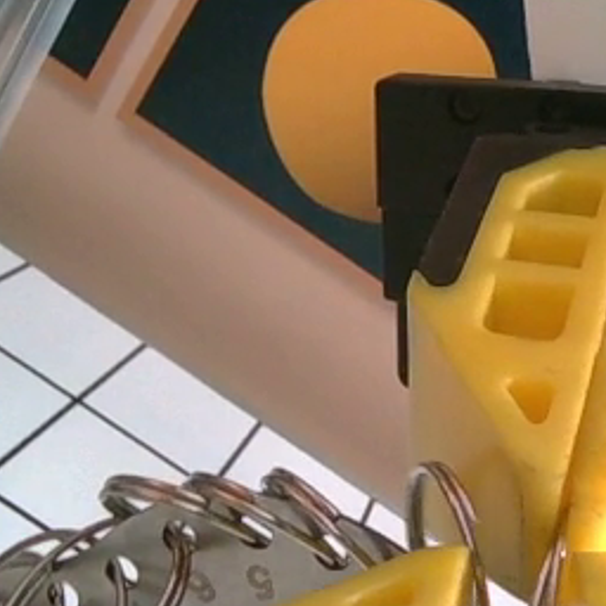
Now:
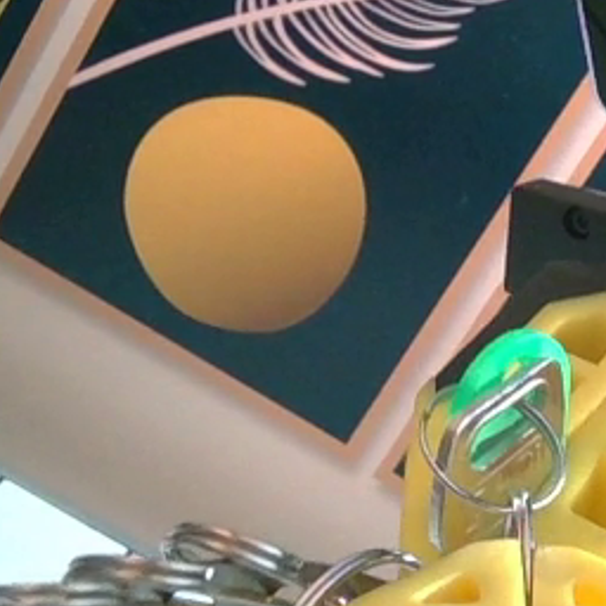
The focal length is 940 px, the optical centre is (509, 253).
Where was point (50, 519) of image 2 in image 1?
[190, 386]
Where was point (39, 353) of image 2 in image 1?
[176, 231]
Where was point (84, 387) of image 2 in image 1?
[217, 265]
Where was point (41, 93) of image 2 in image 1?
out of view
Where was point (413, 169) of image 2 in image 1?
hidden
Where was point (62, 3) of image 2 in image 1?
out of view
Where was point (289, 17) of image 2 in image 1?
out of view
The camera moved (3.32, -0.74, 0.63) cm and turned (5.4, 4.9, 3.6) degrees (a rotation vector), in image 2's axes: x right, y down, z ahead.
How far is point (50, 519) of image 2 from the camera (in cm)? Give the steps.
Same point in image 1: (190, 386)
Lens distortion: small
With the camera's turn undone = (190, 386) rotated by (-5.4, -4.9, -3.6) degrees = (103, 508)
Disparity in x = 103 − 50 = 53 px
Pixels from centre = 103 − 509 = -406 px
Depth = (focal length × move right − pixels from centre × move ahead) / disparity = (940 × 3.32 − (-406) × 0.63) / 53 = (3120.8 − (-255.78)) / 53 = 3376.58 / 53 = 63.7 cm
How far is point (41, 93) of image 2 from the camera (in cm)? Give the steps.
Same point in image 1: out of view, so can't triangulate
Depth by eye ≈ 67.1 cm
